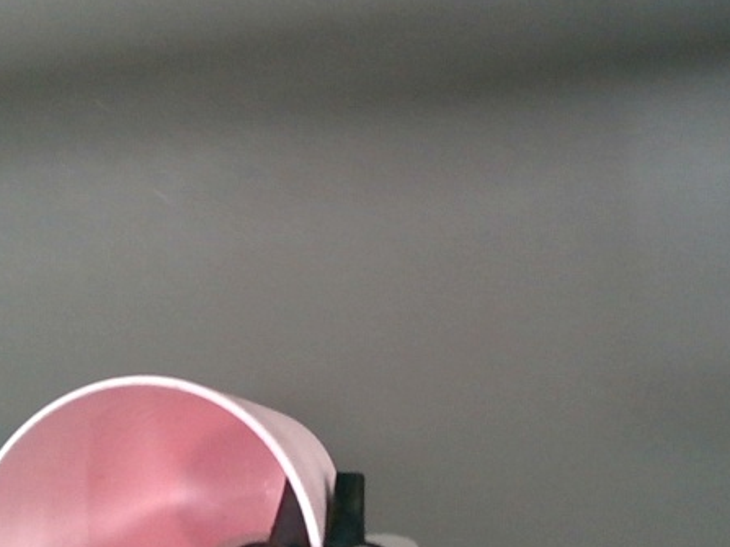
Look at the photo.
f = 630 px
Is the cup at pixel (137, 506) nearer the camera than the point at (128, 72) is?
yes

